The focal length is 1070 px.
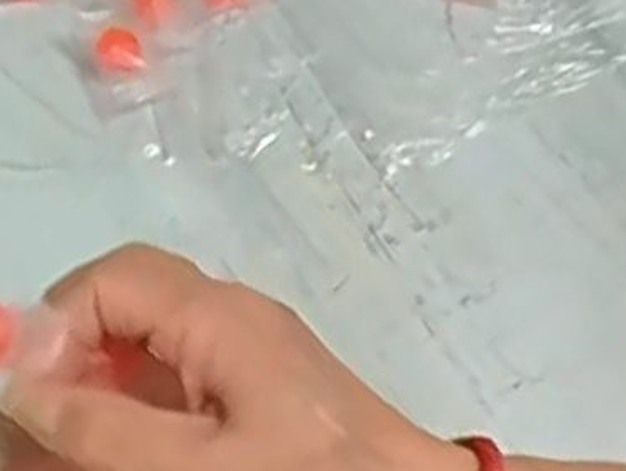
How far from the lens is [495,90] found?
0.49m

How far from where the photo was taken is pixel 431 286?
444 mm

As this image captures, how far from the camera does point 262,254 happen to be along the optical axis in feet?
1.46

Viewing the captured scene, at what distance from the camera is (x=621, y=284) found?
44.7 cm

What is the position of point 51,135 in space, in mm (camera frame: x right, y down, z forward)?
(-116, -44, 469)

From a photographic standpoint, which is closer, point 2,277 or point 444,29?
point 2,277

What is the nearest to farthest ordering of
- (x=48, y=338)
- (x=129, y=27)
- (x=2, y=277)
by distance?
1. (x=48, y=338)
2. (x=2, y=277)
3. (x=129, y=27)

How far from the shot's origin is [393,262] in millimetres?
448

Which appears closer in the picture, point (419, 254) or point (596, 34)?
point (419, 254)

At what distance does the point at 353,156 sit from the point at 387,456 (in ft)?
0.76

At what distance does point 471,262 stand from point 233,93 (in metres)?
0.13

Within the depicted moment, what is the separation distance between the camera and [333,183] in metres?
0.46

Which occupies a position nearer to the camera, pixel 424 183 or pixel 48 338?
pixel 48 338

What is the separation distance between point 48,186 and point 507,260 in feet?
0.65

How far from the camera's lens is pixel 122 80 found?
0.47 metres

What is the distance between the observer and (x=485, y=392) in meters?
0.42

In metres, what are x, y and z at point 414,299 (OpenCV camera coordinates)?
(0.042, 0.027, 0.442)

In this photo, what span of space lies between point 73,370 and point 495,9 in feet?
1.02

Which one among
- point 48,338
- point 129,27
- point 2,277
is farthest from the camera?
point 129,27

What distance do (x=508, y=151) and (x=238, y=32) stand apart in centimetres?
13.5

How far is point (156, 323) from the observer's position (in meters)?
0.27

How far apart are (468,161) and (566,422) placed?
0.12m

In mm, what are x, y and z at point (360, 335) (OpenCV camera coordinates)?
(19, 40, 431)
